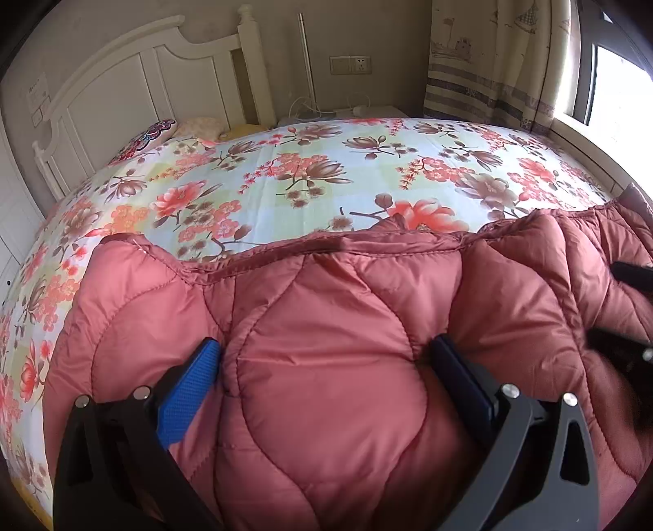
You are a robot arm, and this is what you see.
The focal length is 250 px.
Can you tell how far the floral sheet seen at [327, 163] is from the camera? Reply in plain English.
Looks like 292 mm.
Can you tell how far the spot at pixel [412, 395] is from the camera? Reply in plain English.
Looks like 91 mm.
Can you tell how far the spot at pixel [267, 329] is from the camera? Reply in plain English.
Looks like 109 mm.
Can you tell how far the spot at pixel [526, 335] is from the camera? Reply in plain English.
Looks like 87 mm.
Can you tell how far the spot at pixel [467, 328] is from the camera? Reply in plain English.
Looks like 111 mm.
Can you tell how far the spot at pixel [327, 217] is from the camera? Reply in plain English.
Looks like 225 mm.
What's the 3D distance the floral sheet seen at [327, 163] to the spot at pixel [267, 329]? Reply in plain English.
Around 242 mm.
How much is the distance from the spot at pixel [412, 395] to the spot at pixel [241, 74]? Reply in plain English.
1149 mm
